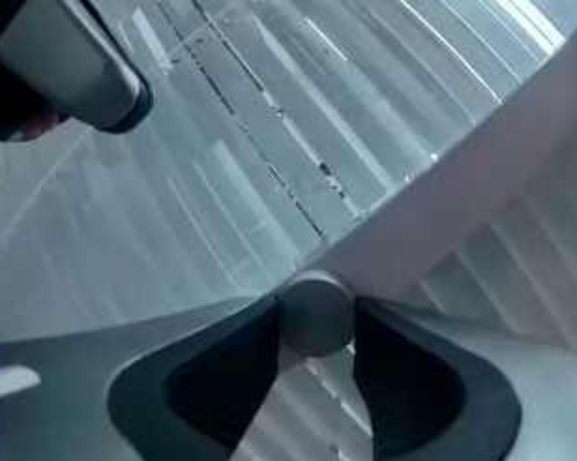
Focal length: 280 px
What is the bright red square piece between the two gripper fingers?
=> It's grey and round, not red and square.
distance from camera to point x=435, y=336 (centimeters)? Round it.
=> 7
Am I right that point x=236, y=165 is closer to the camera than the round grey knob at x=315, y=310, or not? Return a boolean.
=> false
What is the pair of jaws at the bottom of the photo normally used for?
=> Grasping and holding objects
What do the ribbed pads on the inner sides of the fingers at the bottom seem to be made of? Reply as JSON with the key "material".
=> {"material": "rubber"}
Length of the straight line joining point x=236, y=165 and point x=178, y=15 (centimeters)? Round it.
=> 12
